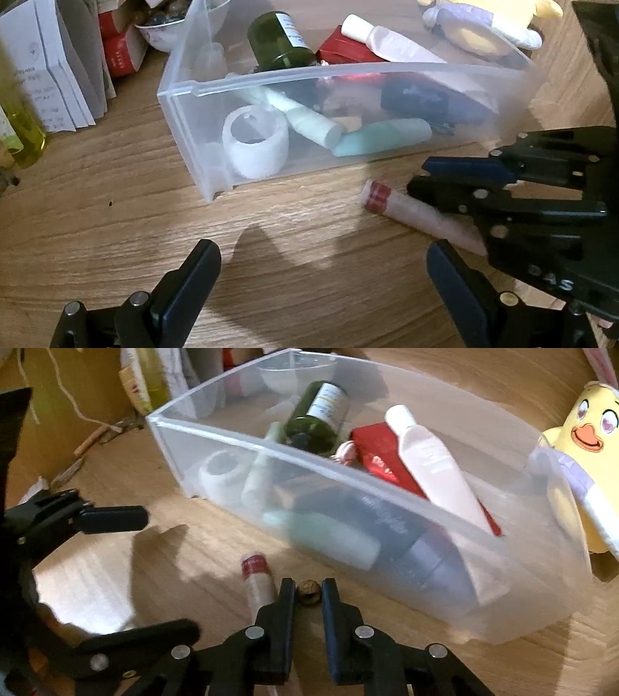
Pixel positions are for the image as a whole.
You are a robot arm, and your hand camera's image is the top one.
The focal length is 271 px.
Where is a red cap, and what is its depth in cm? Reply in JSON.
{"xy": [417, 211], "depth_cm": 13.9}
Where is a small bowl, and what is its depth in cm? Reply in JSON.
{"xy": [165, 35], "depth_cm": 19.5}
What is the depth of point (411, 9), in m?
0.243
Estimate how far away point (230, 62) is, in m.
0.232
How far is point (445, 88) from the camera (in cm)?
13.1
